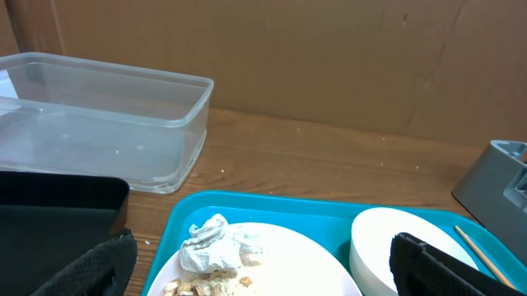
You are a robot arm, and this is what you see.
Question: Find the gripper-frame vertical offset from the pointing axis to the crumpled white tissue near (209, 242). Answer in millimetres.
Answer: 112 millimetres down

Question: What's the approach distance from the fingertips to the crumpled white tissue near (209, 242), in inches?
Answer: Approx. 4.4 inches

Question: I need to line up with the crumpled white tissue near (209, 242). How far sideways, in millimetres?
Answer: 50 millimetres left

